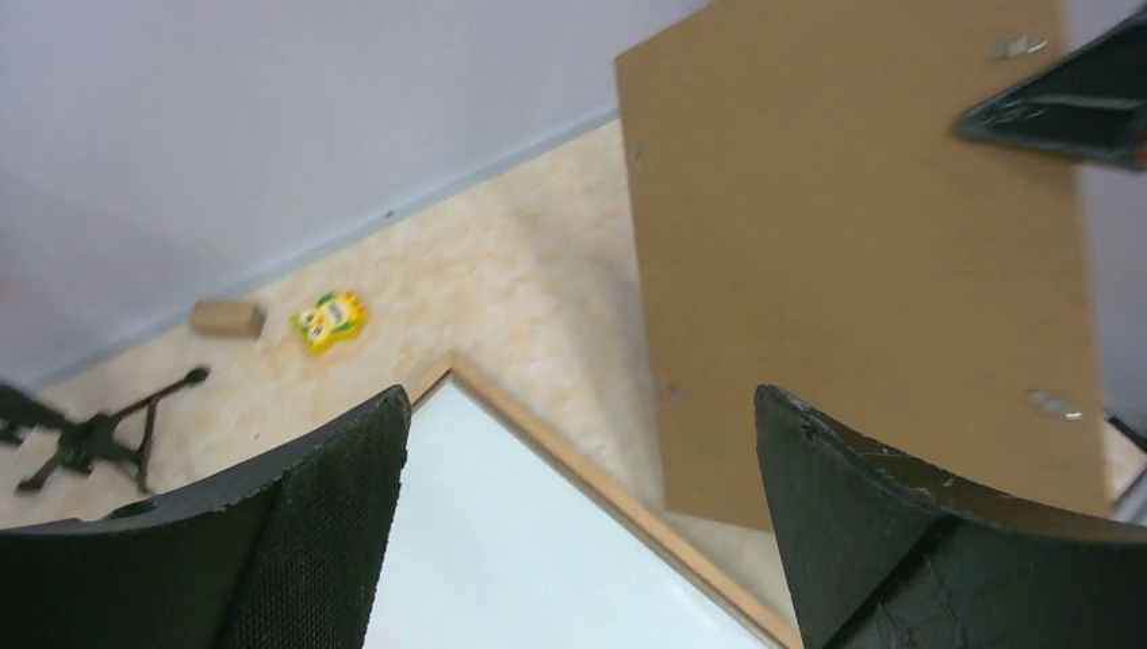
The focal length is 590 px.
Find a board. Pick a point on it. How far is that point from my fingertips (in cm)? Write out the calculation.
Where the fingertips would meet: pixel (583, 400), depth ~ 14.9 cm
Board: pixel (862, 260), depth ~ 36.7 cm
Ahead = object depth - fingertip depth = 36.7 - 14.9 = 21.8 cm
Right of the fingertips ~ 17.6 cm
Down from the fingertips ~ -6.0 cm
Total distance = sqrt(ahead**2 + right**2 + down**2) = sqrt(21.8**2 + 17.6**2 + (-6.0)**2) = 28.7 cm
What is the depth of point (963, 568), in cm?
6.7
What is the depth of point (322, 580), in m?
0.098
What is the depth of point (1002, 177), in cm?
31.1
